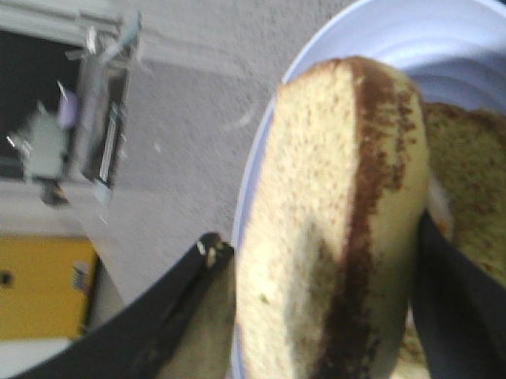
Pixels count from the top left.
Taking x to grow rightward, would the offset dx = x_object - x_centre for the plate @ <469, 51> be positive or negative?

positive

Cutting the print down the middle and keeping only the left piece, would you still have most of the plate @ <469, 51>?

no

